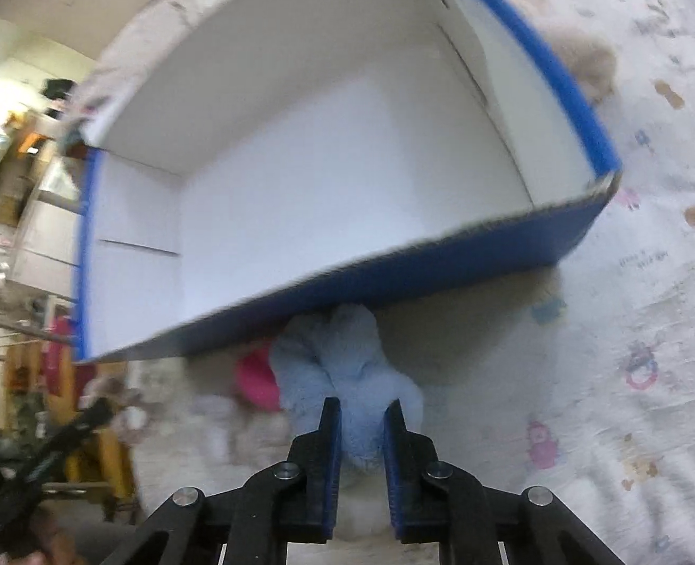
From the camera, how far is the pink toy seen at (256, 380), in centimeters? Just the number.
18.3
In this picture, how far from the camera is the blue plush toy seen at (344, 362), in centimeters? Just the number.
13.0
Quick sanity check: the spot at pixel (135, 313) more than 54 centimeters out from the camera?
No
When you look at this picture and think about how far things are from the camera, which would you say is nearer, the spot at pixel (407, 550) or the spot at pixel (202, 395)?
spot at pixel (407, 550)
